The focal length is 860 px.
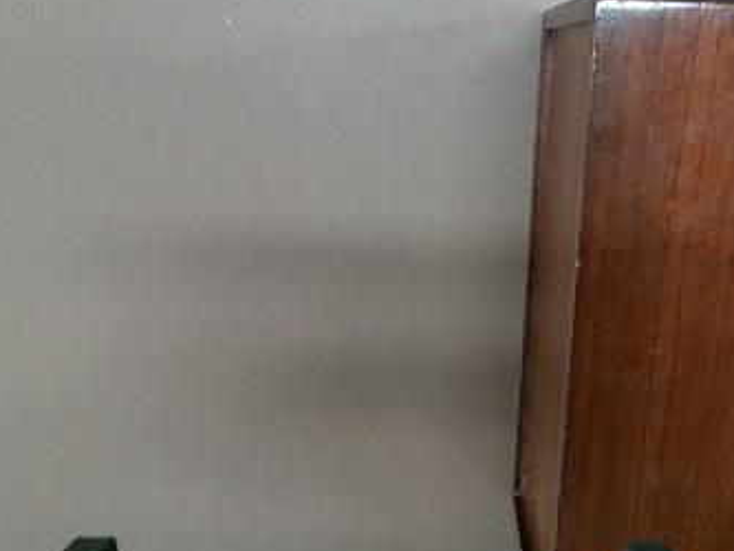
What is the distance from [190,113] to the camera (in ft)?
1.868

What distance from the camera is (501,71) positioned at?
54.5 cm

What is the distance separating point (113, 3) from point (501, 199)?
0.283 m

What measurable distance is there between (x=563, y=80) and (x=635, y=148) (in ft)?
0.349

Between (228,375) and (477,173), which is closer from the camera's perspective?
(477,173)

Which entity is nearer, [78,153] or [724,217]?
[724,217]

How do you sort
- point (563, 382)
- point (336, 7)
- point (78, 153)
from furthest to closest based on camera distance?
1. point (78, 153)
2. point (336, 7)
3. point (563, 382)

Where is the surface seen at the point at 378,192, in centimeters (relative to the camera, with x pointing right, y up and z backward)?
(0.8, 5.6, -57.2)

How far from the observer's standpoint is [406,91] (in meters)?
0.554

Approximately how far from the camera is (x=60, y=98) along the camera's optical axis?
0.574 metres

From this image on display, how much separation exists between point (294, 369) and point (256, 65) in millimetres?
210

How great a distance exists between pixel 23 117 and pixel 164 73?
0.101 m

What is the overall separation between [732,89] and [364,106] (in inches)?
10.66

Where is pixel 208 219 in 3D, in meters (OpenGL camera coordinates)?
(-0.107, 0.039, -0.587)

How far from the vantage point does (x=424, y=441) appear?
2.015 feet

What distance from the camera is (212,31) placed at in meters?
0.555

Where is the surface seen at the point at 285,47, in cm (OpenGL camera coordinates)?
(-5.2, 14.8, -55.3)

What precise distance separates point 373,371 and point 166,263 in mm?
161

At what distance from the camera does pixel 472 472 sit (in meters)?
0.617

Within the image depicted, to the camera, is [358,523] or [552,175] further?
[358,523]

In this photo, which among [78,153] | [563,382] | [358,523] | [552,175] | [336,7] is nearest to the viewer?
[563,382]

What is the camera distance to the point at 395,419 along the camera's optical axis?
0.612 metres

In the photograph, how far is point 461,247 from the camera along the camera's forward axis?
0.576m
